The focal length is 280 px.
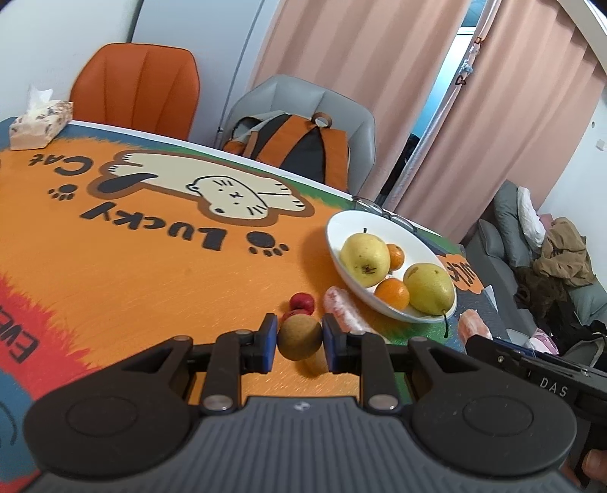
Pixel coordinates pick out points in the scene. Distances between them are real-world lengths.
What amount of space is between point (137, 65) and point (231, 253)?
931 mm

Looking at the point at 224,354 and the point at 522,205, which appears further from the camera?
the point at 522,205

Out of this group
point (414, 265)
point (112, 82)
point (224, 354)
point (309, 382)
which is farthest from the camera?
point (112, 82)

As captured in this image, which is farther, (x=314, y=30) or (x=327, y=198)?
(x=314, y=30)

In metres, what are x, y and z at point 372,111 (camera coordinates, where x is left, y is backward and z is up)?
(-0.406, -1.414, 0.796)

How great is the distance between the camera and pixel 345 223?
1.273 ft

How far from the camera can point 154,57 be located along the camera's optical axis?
2.406 ft

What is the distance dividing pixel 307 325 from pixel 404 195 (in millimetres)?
1768

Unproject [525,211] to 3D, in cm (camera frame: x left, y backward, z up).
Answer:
(-171.1, -162.4, 31.4)

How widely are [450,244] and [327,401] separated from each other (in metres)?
0.636

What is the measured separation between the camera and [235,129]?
2.502ft

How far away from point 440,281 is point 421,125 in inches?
63.50

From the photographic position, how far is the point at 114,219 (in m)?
0.272

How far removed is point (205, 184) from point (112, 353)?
0.288 metres

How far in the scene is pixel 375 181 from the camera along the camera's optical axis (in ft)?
5.528

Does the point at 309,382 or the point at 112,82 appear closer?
the point at 309,382

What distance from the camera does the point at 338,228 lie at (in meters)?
0.371

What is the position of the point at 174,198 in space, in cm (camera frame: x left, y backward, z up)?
(16.8, -34.3, 7.1)

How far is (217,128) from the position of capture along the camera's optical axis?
39.78 inches

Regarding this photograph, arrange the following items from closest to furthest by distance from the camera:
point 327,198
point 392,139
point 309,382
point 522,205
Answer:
point 309,382 < point 327,198 < point 392,139 < point 522,205

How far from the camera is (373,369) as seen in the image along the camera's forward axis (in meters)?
0.077

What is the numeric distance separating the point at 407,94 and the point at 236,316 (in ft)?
5.267

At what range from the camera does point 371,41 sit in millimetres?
1154
